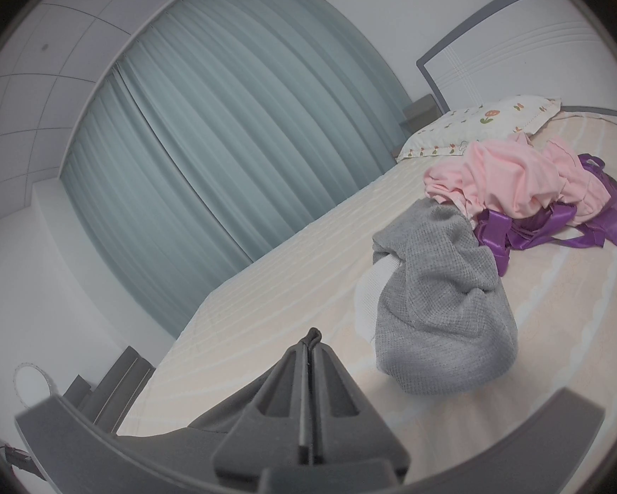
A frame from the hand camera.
Which object has the greater depth, the spot at pixel x=381, y=367 or the spot at pixel x=170, y=329? spot at pixel x=170, y=329
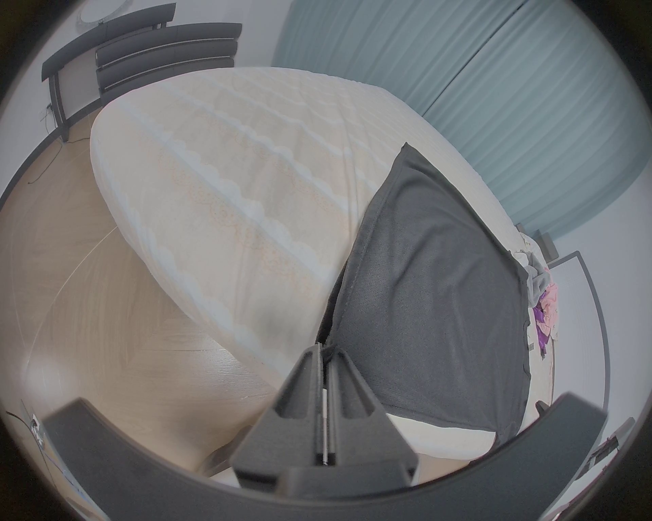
Which object has the greater depth, the spot at pixel x=337, y=134 or the spot at pixel x=373, y=243? spot at pixel x=337, y=134
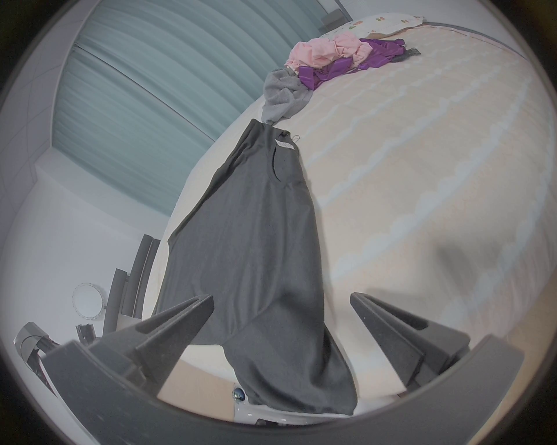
Which object has the greater depth, the spot at pixel x=246, y=358 or the spot at pixel x=376, y=288? spot at pixel x=246, y=358
